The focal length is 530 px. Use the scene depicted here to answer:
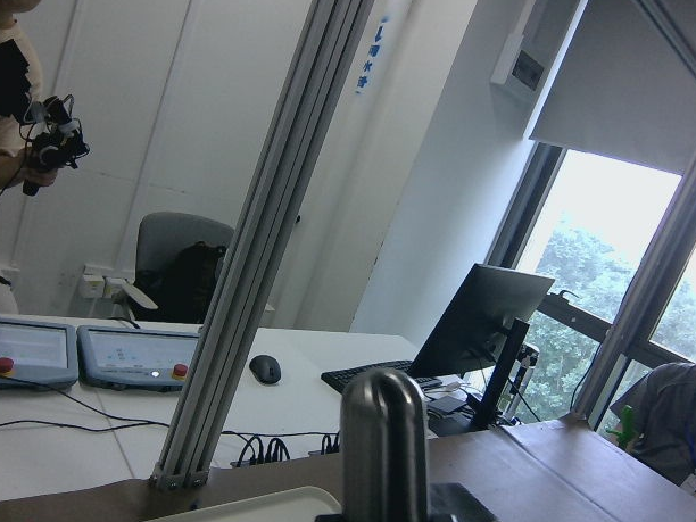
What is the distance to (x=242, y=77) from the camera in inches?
101.96

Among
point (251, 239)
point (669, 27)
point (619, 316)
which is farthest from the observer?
point (619, 316)

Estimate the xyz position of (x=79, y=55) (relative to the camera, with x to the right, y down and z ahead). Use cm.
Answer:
(-108.5, -83.1, 213.1)

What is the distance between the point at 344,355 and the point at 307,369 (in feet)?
0.683

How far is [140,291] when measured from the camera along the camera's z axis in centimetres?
185.8

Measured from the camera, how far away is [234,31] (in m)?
2.478

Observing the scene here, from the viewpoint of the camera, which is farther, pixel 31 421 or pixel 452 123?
pixel 452 123

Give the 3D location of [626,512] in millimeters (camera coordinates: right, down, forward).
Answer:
(566, 512, 1070)

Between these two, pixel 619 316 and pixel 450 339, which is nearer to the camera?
pixel 450 339

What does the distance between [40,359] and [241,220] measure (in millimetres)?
631

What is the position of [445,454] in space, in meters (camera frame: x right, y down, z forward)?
(0.191, 0.380, 1.038)

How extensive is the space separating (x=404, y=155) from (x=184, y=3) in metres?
1.183

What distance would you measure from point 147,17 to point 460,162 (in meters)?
1.596

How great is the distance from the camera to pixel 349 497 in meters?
0.123

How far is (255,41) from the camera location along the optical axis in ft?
8.396

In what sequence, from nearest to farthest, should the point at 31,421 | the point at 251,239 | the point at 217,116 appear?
the point at 251,239 < the point at 31,421 < the point at 217,116

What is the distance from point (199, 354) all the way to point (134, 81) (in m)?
2.017

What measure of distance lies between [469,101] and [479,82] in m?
0.104

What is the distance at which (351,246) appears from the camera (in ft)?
8.963

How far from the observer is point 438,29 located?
8.176 ft

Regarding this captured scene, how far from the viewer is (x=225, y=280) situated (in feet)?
2.080

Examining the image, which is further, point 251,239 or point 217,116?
point 217,116

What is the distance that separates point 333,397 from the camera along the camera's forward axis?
1337 millimetres
